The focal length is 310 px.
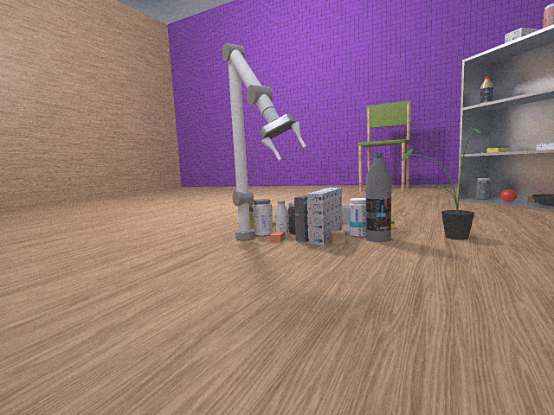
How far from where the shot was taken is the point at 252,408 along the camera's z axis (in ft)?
1.218

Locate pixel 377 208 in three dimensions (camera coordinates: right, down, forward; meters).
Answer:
(0.352, 0.005, 1.081)

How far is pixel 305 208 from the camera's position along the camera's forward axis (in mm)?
1136

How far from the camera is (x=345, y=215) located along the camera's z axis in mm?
1454

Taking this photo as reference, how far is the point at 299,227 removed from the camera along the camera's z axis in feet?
3.767

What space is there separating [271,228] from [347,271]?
0.515 metres

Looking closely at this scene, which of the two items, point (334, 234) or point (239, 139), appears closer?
point (334, 234)

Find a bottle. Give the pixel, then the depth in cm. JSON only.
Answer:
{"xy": [378, 201], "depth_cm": 107.7}

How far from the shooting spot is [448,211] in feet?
3.691

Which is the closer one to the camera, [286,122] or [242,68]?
[286,122]

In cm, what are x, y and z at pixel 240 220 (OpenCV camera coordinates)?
(-14.4, 5.3, 121.8)

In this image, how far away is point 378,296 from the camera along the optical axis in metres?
0.662

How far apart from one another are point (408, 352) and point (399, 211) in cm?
136.7

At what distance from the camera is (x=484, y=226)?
1273mm

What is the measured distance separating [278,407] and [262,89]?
0.857 m

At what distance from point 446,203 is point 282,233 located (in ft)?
4.222

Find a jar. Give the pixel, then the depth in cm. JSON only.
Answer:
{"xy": [357, 217], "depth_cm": 116.2}

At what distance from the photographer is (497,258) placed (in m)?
0.864

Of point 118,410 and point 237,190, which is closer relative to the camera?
point 118,410
